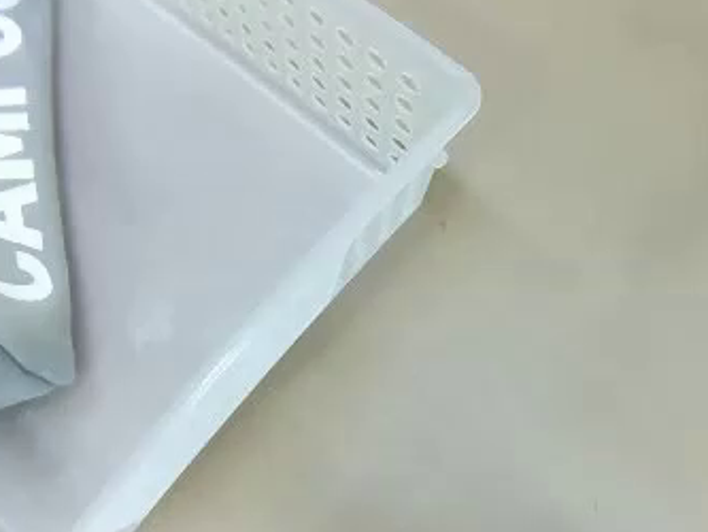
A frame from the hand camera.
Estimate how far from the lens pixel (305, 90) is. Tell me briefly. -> Around 10.6 inches.
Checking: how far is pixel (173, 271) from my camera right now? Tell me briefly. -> 10.6 inches or so.
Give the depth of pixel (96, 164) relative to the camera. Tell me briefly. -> About 11.2 inches from the camera.
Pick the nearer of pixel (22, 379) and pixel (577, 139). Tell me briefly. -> I'd say pixel (22, 379).
